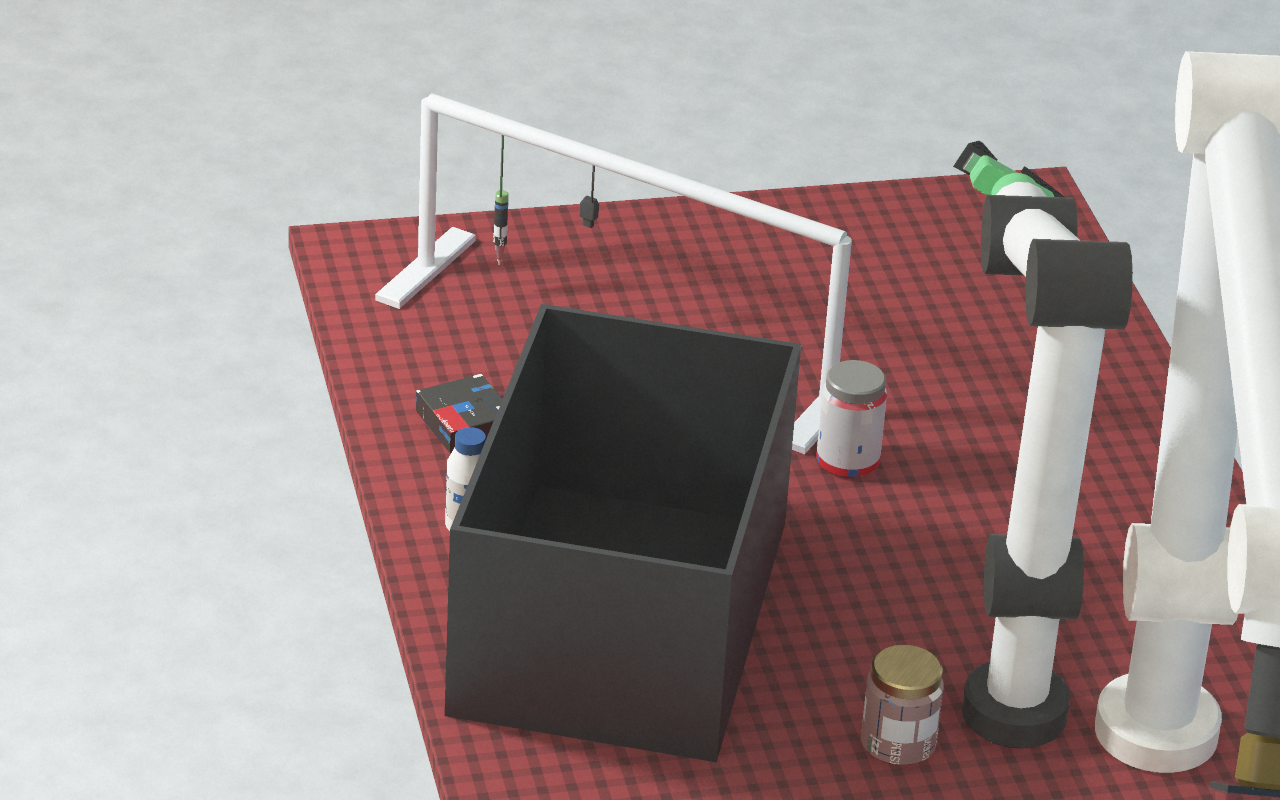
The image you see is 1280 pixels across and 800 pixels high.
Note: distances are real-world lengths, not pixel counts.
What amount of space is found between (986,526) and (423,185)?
28.73 inches

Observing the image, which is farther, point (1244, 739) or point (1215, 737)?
point (1215, 737)

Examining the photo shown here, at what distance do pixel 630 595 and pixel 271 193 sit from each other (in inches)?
102.07

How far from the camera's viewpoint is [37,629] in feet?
16.93

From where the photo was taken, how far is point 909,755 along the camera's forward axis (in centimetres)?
366.0

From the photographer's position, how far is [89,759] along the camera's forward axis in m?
4.96

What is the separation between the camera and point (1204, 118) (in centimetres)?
339.0

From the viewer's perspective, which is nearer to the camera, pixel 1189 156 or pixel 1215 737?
pixel 1215 737

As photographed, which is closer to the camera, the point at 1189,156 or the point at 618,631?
the point at 618,631

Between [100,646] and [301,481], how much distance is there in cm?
44.6

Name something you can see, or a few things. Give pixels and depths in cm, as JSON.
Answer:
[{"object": "marker", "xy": [500, 223], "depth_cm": 422.2}]

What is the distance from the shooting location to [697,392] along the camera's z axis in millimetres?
3892

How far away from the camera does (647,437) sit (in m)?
3.94

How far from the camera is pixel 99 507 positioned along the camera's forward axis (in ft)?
17.66

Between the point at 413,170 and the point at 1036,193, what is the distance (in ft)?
8.02

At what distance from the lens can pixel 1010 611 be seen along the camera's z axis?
362.2 centimetres

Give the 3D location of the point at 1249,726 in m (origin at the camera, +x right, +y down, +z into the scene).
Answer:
(0.496, 0.266, 3.211)

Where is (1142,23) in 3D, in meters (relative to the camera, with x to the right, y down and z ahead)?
(0.845, -0.633, 6.628)
